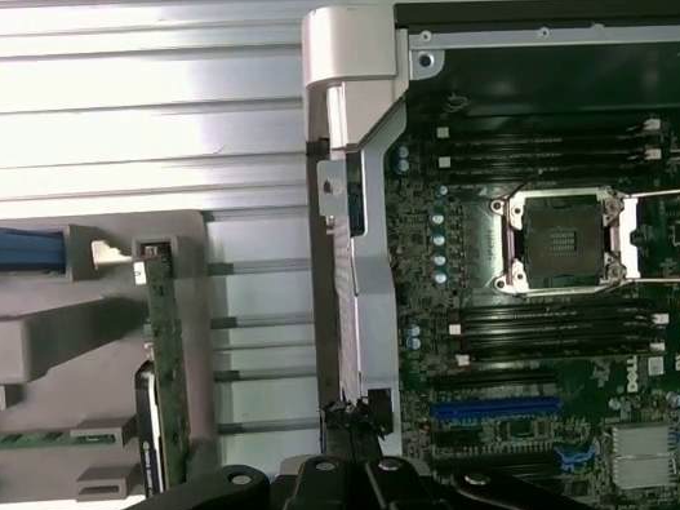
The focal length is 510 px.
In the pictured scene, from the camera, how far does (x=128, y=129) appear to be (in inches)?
14.50

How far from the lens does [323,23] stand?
0.694 feet

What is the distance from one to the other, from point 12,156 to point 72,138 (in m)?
0.047

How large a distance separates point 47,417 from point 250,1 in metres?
0.338

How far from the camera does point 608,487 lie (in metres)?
0.370

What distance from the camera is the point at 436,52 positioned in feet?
0.706

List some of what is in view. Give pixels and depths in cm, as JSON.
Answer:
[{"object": "gpu", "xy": [163, 371], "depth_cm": 29.9}, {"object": "motherboard", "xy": [559, 344], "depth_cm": 36.6}]

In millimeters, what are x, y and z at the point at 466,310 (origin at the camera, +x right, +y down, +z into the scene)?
(89, 39, 361)

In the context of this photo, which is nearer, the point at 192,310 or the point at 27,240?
the point at 27,240

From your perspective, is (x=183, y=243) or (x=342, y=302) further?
(x=183, y=243)

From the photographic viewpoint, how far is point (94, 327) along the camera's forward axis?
31.6cm

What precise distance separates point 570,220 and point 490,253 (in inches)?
2.47

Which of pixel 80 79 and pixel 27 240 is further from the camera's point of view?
pixel 80 79

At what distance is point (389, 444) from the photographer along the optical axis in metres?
0.209

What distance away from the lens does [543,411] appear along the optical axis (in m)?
0.365

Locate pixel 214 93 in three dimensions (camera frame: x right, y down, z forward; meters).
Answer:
(-0.091, -0.117, 0.371)

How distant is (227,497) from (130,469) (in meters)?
0.310

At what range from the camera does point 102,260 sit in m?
0.246
